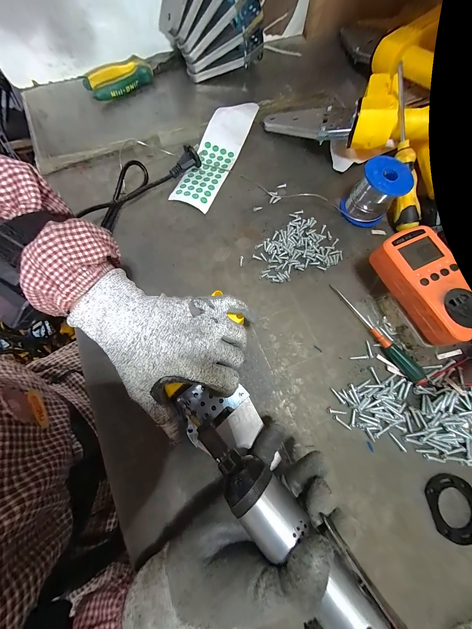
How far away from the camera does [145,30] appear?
0.36m

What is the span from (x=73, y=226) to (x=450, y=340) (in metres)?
0.36

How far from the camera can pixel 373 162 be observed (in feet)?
0.94

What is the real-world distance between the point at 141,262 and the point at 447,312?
351mm

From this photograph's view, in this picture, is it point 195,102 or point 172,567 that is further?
point 195,102

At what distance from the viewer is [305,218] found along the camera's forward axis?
325 millimetres

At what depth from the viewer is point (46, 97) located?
1.234ft

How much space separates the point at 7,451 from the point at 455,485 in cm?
43.5

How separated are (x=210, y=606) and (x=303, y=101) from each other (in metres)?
0.63

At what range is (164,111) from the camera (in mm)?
375

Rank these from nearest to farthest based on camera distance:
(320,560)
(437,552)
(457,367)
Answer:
(320,560) → (437,552) → (457,367)

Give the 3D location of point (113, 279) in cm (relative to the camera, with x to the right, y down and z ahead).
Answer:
(-10.8, -3.1, 19.9)

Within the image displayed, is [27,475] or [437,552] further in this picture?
[437,552]

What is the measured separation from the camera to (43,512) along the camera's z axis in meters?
0.22

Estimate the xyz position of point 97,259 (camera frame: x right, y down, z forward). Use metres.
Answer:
(-0.116, -0.046, 0.188)

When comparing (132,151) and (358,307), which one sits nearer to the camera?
(358,307)

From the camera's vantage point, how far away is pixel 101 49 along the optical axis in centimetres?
36.8

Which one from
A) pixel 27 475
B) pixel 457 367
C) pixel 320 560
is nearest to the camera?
pixel 320 560

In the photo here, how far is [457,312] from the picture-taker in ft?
0.74

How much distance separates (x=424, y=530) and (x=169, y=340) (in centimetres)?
31.7

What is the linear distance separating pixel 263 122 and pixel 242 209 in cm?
17.3

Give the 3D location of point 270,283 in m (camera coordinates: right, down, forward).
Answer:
(0.046, -0.041, 0.299)

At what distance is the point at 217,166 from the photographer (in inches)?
13.61
